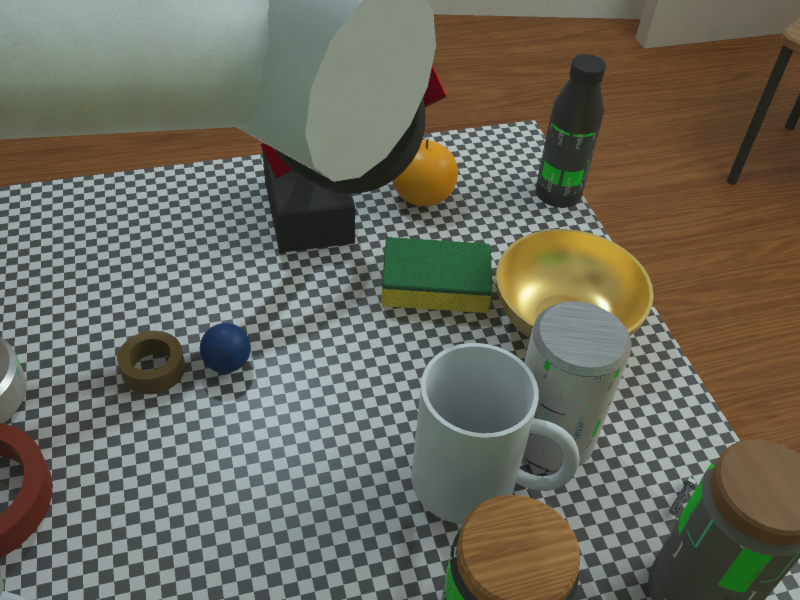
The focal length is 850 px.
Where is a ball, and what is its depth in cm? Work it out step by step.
Pixel: (225, 347)
Edge pixels: (200, 348), (250, 348)
Size in pixels = 250 − 200 = 50 px
Physical size ≈ 3.8 cm
Distance = focal length × physical size ÷ size in pixels = 850 × 3.8 ÷ 50 = 64.6 cm
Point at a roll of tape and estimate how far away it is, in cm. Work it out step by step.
Pixel: (155, 376)
Edge pixels: (120, 371), (182, 353)
Size in pixels = √((182 − 120)² + (371 − 353)²) = 65 px
Physical size ≈ 4.8 cm
Distance = focal length × physical size ÷ size in pixels = 850 × 4.8 ÷ 65 = 62.8 cm
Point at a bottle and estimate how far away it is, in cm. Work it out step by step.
Pixel: (572, 134)
Edge pixels: (553, 206), (591, 55)
Size in pixels = √((591 − 553)² + (206 − 55)²) = 156 px
Physical size ≈ 15.2 cm
Distance = focal length × physical size ÷ size in pixels = 850 × 15.2 ÷ 156 = 82.8 cm
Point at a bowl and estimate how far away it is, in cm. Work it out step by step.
Pixel: (571, 277)
Edge pixels: (496, 285), (649, 280)
Size in pixels = √((649 − 496)² + (285 − 280)²) = 153 px
Physical size ≈ 12.8 cm
Distance = focal length × physical size ÷ size in pixels = 850 × 12.8 ÷ 153 = 71.1 cm
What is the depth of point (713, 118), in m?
2.647
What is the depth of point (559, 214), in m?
0.837
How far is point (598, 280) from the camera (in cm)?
75.6
